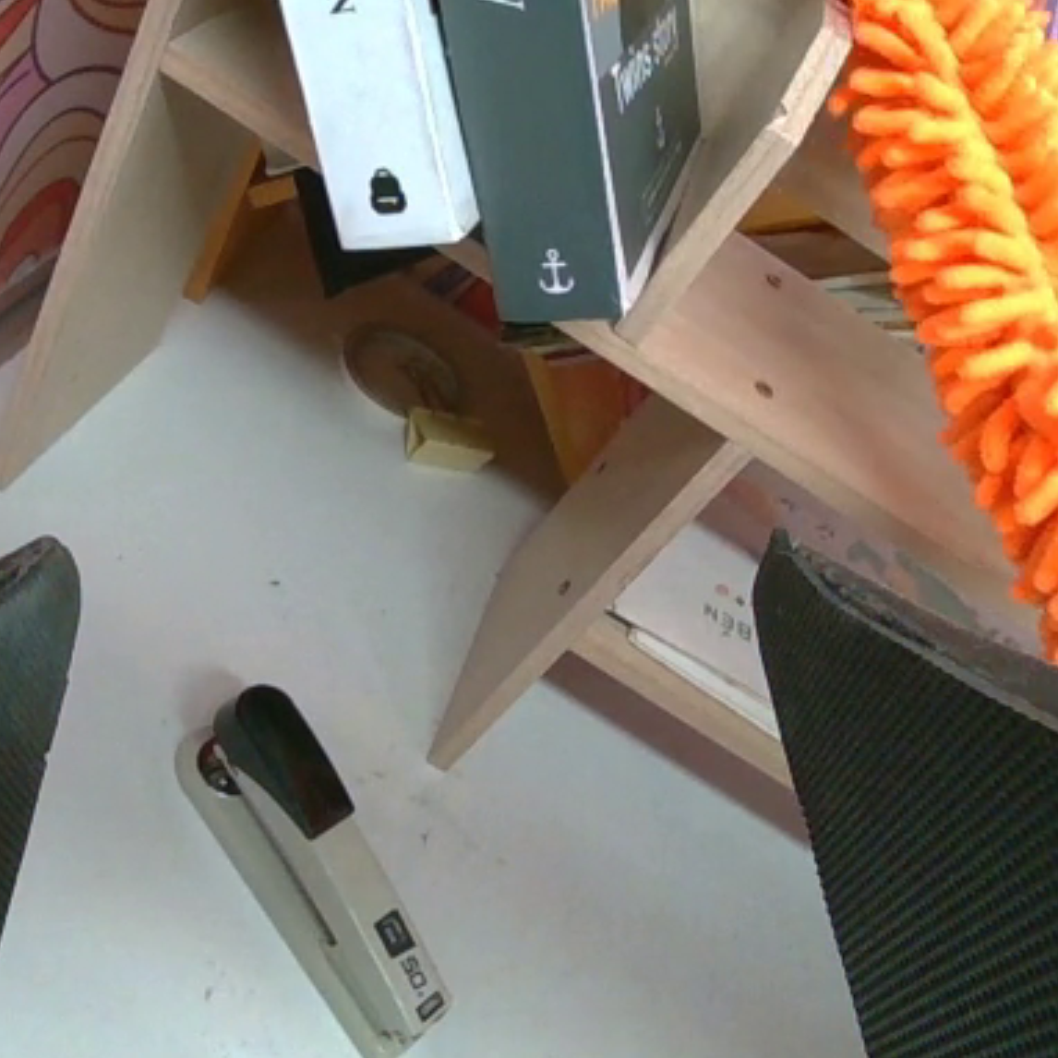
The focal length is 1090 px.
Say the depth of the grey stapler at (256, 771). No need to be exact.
I'd say 43 cm.
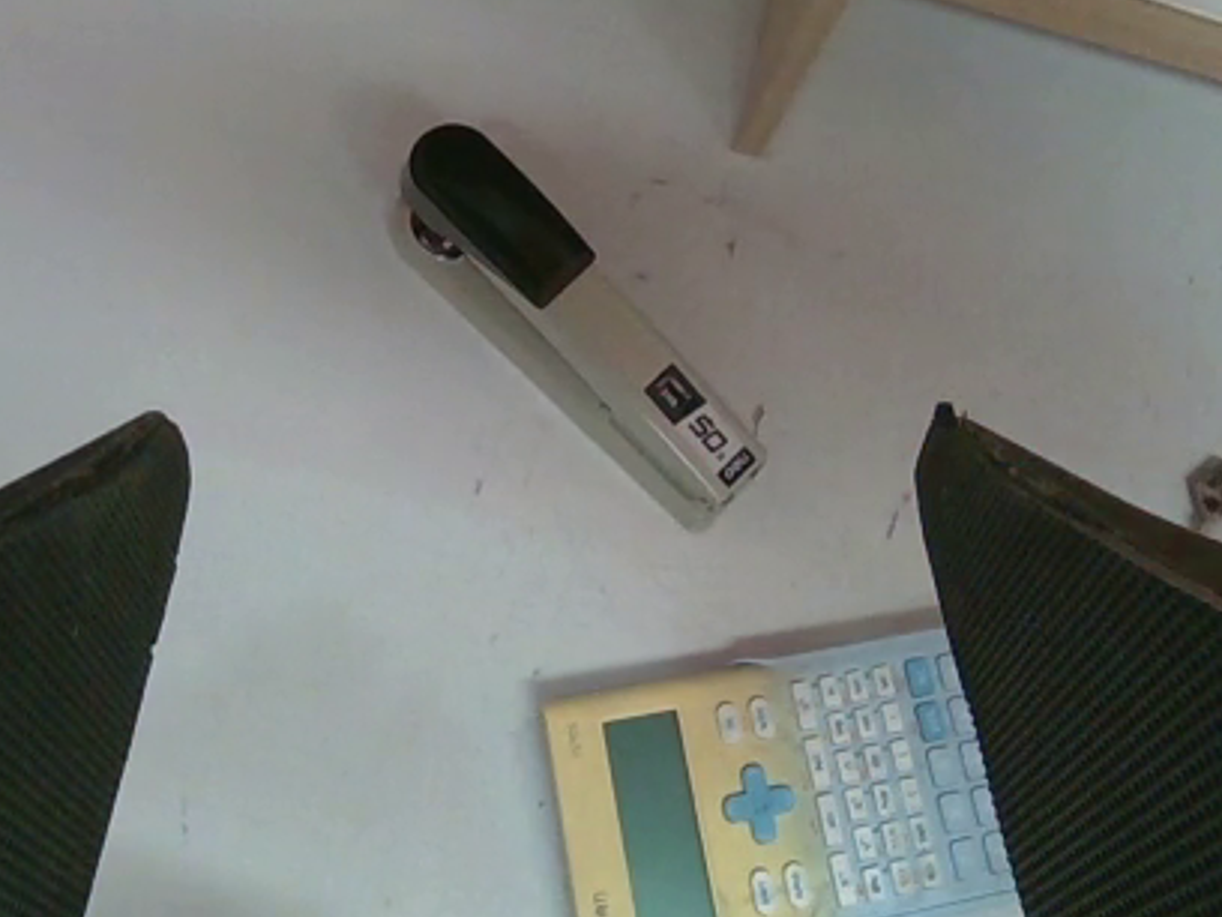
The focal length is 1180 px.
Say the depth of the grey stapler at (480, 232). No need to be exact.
I'd say 36 cm.
